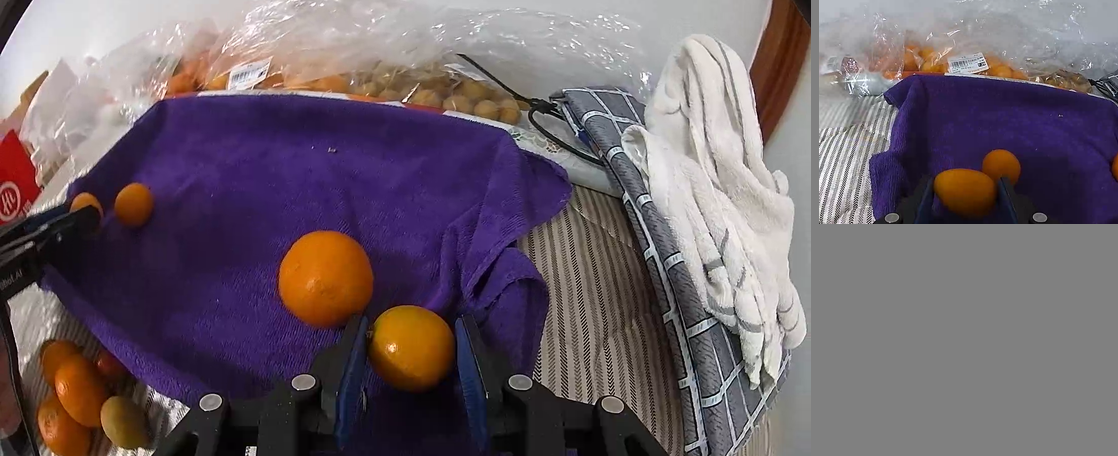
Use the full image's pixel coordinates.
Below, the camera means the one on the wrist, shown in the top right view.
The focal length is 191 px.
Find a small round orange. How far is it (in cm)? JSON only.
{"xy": [1000, 166], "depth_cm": 14.2}
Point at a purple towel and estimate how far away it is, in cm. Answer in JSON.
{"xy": [1030, 129], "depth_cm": 21.9}
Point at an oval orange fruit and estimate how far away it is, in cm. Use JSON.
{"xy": [965, 197], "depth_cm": 10.3}
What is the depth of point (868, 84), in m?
0.212
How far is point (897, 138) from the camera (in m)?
0.140
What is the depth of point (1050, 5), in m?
0.250
